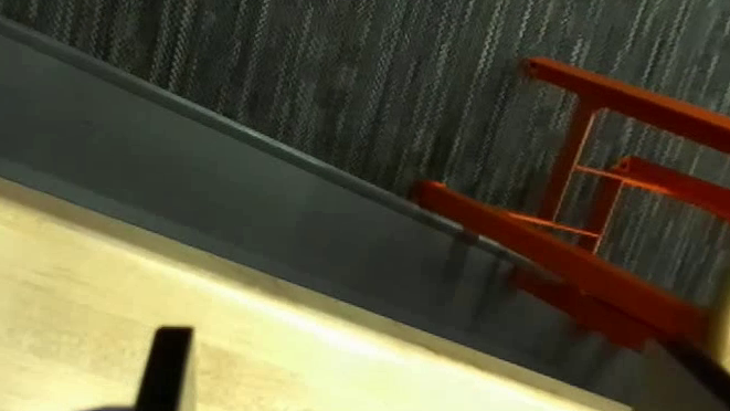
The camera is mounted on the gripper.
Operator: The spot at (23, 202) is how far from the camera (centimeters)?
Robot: I'd say 29.9 centimeters.
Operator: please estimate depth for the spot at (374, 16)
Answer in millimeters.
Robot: It's about 1369 millimeters away.
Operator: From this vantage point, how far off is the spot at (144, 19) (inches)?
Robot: Roughly 48.9 inches.
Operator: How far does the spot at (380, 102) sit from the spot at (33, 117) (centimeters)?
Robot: Just about 57.2 centimeters.
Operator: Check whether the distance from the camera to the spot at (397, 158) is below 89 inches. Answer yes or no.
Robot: yes
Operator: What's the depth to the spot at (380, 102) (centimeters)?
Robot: 141.5 centimeters, roughly.
